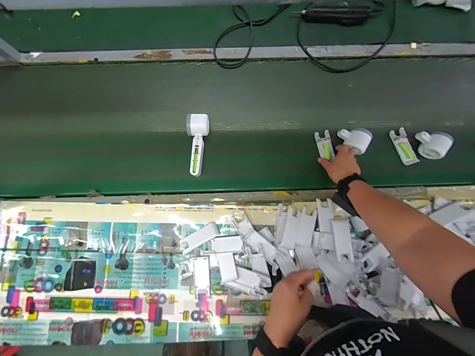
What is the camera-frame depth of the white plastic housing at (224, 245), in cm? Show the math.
Opposite edges: (209, 245), (243, 243)
Real size across the line of sight: about 8.2 cm
Size in the image = sqrt((243 - 209)^2 + (245 - 243)^2) = 34 px
Focal length: about 210 px
Distance = focal length * real size / size in the image = 210 * 8.2 / 34 = 50.6 cm
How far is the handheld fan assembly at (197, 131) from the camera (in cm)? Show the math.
Opposite edges: (197, 113), (197, 176)
Real size across the line of sight: about 17.2 cm
Size in the image = 176 - 113 = 63 px
Distance = focal length * real size / size in the image = 210 * 17.2 / 63 = 57.3 cm
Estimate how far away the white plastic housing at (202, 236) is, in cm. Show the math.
Opposite edges: (180, 248), (217, 227)
Real size across the line of sight: about 10.9 cm
Size in the image = sqrt((217 - 180)^2 + (248 - 227)^2) = 43 px
Distance = focal length * real size / size in the image = 210 * 10.9 / 43 = 53.2 cm
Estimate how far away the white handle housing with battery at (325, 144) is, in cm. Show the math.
Opposite edges: (324, 130), (331, 159)
Real size across the line of sight: about 8.5 cm
Size in the image = sqrt((331 - 324)^2 + (159 - 130)^2) = 30 px
Distance = focal length * real size / size in the image = 210 * 8.5 / 30 = 59.5 cm
